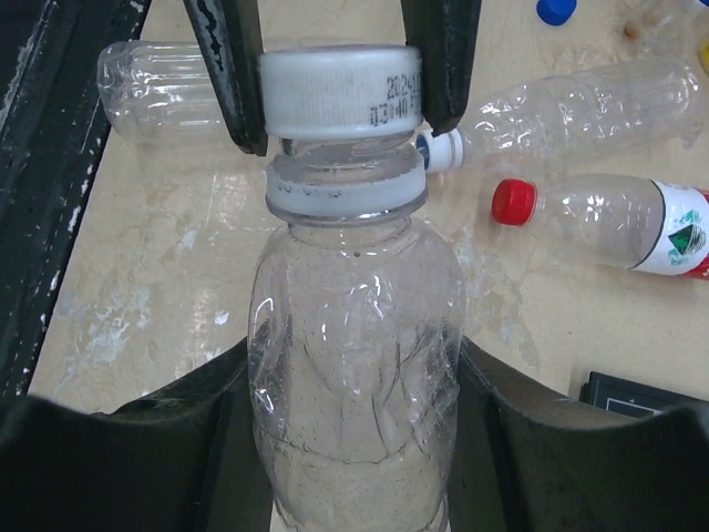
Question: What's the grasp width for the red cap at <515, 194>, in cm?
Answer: 2.9 centimetres

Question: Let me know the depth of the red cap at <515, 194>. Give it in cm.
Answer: 29.3 centimetres

